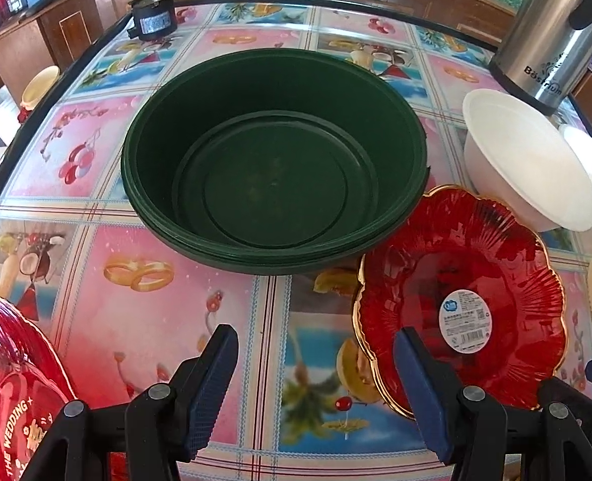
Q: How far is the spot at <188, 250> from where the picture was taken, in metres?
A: It's 0.120 m away.
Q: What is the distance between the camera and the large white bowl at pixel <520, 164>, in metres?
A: It's 0.237 m away.
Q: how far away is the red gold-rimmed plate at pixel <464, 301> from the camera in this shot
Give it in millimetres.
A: Depth: 178 mm.
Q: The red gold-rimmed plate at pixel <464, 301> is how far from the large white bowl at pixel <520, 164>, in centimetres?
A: Best guess: 16.8 cm.
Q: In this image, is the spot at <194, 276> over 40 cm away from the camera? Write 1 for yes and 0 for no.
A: 0
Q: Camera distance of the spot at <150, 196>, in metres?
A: 0.144 m from the camera.
